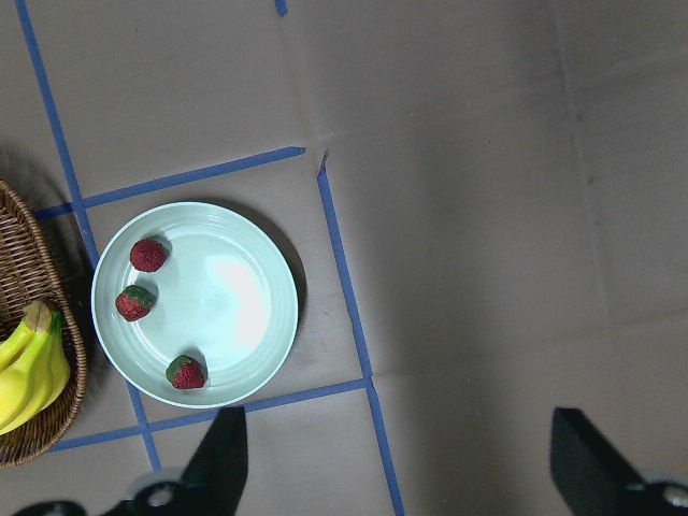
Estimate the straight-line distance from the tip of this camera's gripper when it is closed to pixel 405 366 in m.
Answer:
0.341

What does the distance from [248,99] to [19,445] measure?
1.301 feet

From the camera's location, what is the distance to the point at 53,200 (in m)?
0.477

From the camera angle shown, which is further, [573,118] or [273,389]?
[273,389]

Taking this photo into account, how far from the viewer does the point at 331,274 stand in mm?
480

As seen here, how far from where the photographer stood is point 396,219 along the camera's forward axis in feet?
1.544

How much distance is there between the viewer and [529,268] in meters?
0.481

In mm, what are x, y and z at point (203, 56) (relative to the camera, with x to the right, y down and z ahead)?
(-135, -182, 451)

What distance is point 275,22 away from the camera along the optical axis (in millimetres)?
445

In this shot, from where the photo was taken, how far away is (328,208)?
47.0cm

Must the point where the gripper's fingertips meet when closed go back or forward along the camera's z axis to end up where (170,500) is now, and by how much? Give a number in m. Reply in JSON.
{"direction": "back", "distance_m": 0.063}

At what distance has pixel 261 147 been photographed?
1.519 feet

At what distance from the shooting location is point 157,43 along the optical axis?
0.450m

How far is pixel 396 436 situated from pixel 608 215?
29.8 cm

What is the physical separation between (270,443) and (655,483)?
1.498ft

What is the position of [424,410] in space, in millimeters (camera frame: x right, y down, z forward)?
(70, 151, 497)

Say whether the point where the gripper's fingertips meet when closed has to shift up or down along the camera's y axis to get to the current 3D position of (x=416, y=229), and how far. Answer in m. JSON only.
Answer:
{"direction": "up", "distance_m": 0.065}

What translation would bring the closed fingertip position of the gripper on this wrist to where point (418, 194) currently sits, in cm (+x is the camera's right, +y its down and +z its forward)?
(4.9, -9.8, 30.7)

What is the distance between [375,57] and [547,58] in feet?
0.504

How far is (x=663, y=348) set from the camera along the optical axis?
486 mm

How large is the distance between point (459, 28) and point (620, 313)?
0.312m

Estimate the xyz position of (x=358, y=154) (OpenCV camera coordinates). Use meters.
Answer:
(0.005, -0.095, 0.461)

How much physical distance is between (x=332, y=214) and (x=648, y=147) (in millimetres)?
298
